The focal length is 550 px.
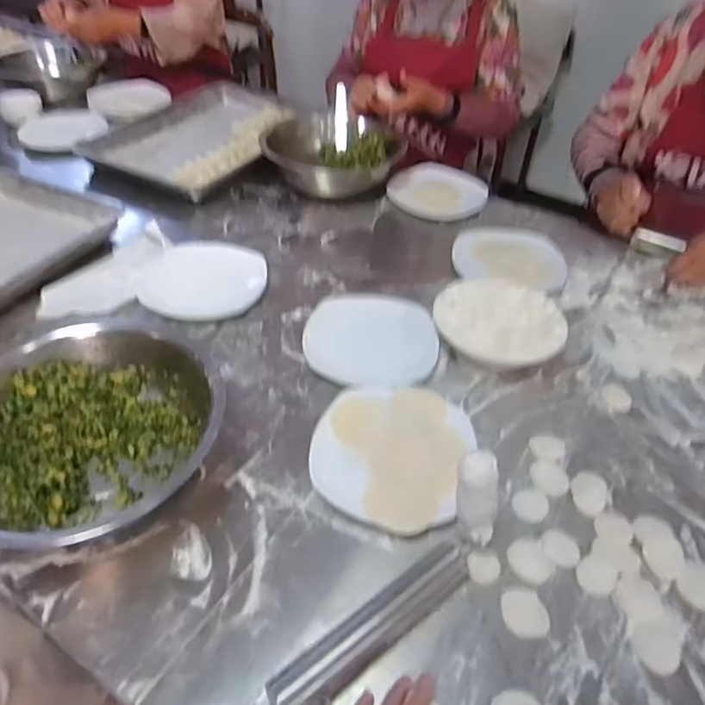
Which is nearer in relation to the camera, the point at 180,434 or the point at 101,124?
the point at 180,434

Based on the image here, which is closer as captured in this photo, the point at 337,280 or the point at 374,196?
the point at 337,280

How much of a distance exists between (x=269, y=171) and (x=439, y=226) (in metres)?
0.361

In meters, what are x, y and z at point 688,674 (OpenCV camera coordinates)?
(0.294, 0.282, 0.484)

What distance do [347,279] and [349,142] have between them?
46.8cm

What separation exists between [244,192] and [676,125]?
0.881 meters

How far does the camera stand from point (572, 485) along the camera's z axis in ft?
2.015

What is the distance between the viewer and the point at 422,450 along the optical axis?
0.630 meters

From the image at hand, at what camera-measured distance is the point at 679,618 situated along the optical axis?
519 millimetres

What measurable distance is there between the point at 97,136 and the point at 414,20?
2.545 feet

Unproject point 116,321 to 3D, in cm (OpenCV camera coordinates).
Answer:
(-34.0, -4.4, 79.5)

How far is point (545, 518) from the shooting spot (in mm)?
583

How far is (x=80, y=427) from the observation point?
2.060ft

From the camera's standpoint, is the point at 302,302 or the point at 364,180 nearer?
the point at 302,302

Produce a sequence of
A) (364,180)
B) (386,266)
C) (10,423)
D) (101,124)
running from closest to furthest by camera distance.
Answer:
(10,423) → (386,266) → (364,180) → (101,124)

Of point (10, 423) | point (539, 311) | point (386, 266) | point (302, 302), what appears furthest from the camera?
point (386, 266)

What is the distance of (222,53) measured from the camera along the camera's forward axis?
1.724 metres

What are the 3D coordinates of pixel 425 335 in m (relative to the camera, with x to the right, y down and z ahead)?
(0.100, -0.023, 0.758)

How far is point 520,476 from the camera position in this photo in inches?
24.73

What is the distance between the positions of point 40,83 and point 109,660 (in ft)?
4.702

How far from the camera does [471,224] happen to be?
110.1 centimetres

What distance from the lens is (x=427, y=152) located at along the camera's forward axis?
136.7cm

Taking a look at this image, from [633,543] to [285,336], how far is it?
1.633 feet
